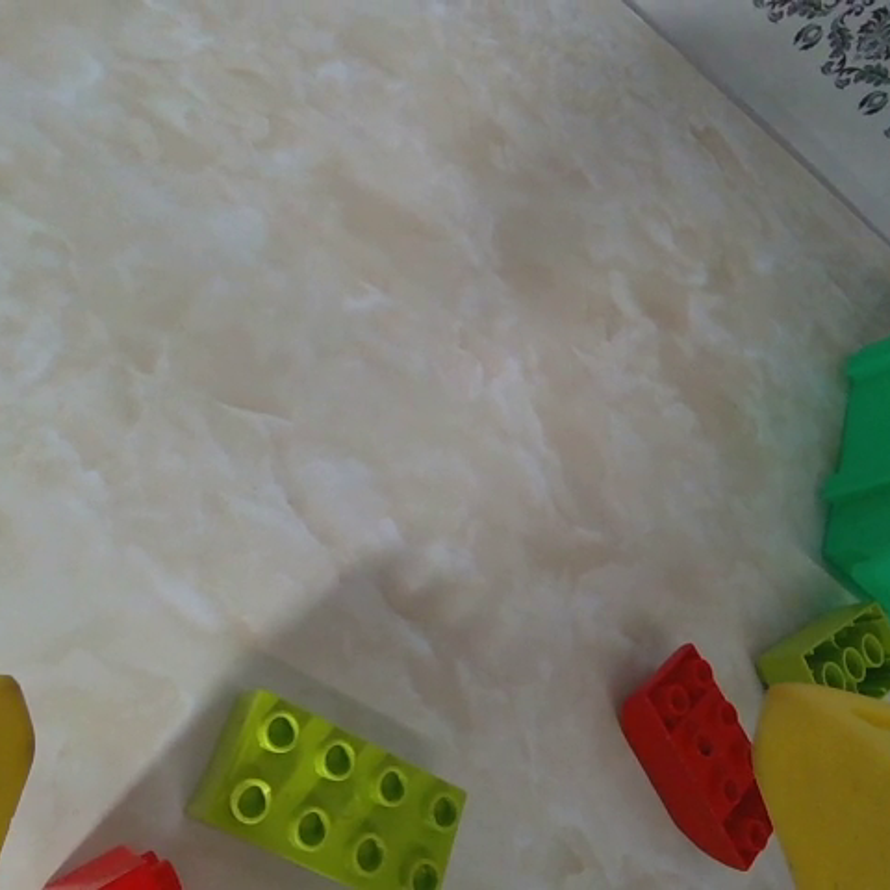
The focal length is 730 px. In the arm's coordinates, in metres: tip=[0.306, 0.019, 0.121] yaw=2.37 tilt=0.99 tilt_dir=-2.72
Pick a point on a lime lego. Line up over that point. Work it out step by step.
Lime lego: pixel (329, 788)
Spot straight below the gripper: (174, 747)
Gap right in the image ≈ 0.033 m
Gap up in the image ≈ -0.008 m
Image right, in the arm's axes = (cos(yaw), sin(yaw)) = (cos(2.37), sin(2.37)) = (-0.717, 0.697)
Image up, in the arm's axes = (-sin(yaw), cos(yaw)) = (-0.697, -0.717)
Move = gap right · image right + gap up · image up = 0.033 · (-0.717, 0.697) + (-0.008) · (-0.697, -0.717) = (-0.018, 0.029) m
Target = tip + move = (0.306, 0.019) + (-0.018, 0.029) = (0.288, 0.048) m
Distance to move = √((-0.018)² + 0.029²) = 0.034 m
Lined up before moving (within 0.02 m)? 0.034 ≥ 0.02, so no
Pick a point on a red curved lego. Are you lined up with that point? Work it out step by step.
Red curved lego: pixel (705, 751)
Spot straight below the gripper: (174, 747)
Gap right in the image ≈ 0.165 m
Gap up in the image ≈ 0.003 m
Image right, in the arm's axes = (cos(yaw), sin(yaw)) = (cos(2.37), sin(2.37)) = (-0.717, 0.697)
Image up, in the arm's axes = (-sin(yaw), cos(yaw)) = (-0.697, -0.717)
Move = gap right · image right + gap up · image up = 0.165 · (-0.717, 0.697) + 0.003 · (-0.697, -0.717) = (-0.120, 0.113) m
Target = tip + move = (0.306, 0.019) + (-0.120, 0.113) = (0.186, 0.132) m
Distance to move = √((-0.120)² + 0.113²) = 0.165 m
Lined up (within 0.02 m)? 0.165 ≥ 0.02, so no
